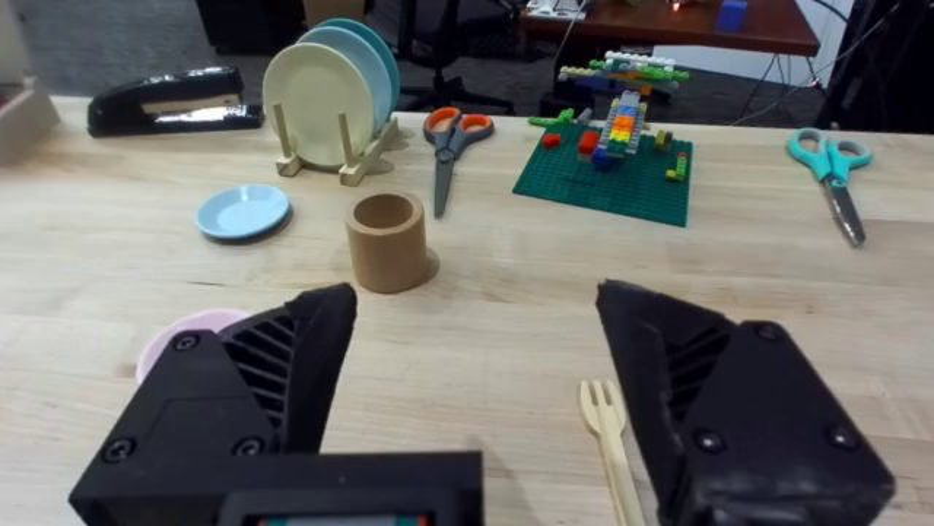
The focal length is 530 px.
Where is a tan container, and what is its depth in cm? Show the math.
Position in the image: (387, 240)
Endpoints: (376, 195), (402, 291)
Size in the image = √((402 - 376)² + (291 - 195)²) = 99 px
Actual size ≈ 7.6 cm
Depth = focal length · actual size / size in the image = 530 · 7.6 / 99 = 40.7 cm
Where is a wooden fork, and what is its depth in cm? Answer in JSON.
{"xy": [604, 430], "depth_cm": 31.4}
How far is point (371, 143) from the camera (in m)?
0.54
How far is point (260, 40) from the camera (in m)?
2.65
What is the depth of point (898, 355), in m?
0.36
